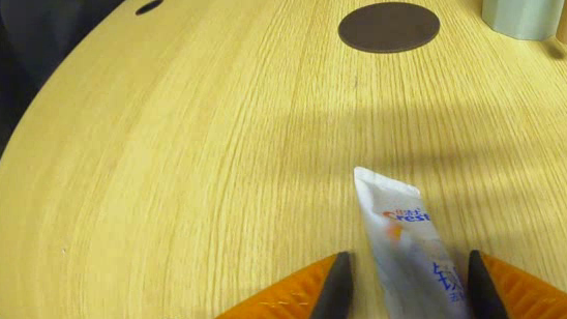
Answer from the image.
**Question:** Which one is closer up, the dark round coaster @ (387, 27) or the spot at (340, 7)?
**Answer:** The nearer one is the dark round coaster @ (387, 27).

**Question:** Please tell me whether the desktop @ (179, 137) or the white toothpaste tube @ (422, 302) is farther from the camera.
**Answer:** That would be the desktop.

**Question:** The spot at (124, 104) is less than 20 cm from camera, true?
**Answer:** Nope.

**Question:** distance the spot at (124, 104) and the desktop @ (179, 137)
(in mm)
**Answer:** 116 mm or so.

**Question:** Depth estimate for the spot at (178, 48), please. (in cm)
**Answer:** Approximately 35.7 cm.

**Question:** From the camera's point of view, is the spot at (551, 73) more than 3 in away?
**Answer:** Yep.

